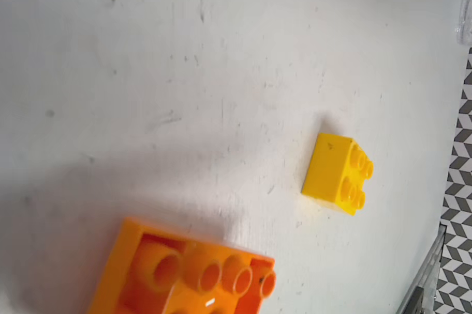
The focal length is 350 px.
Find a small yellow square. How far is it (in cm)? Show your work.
Position in the image: (339, 170)
Edge pixels: (330, 206), (350, 139)
Size in the image = sqrt((350 - 330)^2 + (206 - 139)^2) = 70 px
Physical size: about 3.2 cm
Depth = focal length * physical size / size in the image = 350 * 3.2 / 70 = 16.0 cm
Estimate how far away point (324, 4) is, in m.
0.161
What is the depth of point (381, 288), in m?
0.347
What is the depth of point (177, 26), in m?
0.097
